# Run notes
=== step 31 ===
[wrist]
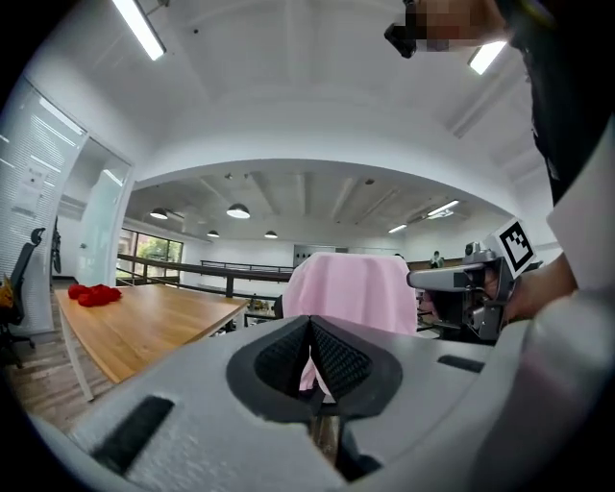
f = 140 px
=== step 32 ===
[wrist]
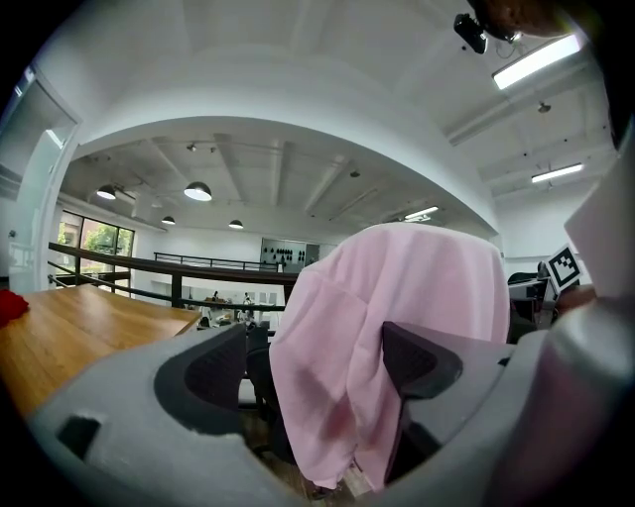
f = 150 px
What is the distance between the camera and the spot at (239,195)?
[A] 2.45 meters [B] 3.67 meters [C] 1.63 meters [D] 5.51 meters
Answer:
D
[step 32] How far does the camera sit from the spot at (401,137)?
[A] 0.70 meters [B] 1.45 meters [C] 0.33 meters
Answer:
B
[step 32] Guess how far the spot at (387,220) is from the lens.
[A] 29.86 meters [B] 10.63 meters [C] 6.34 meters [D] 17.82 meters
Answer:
C
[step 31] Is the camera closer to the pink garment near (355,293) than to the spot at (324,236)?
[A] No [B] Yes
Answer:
B
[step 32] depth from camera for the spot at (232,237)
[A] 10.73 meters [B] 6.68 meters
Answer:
B
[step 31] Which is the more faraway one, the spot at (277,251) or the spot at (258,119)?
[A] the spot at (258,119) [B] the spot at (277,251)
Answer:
B
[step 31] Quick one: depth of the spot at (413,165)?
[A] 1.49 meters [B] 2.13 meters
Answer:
A
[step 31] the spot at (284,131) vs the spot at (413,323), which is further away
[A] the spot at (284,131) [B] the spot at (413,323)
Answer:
A
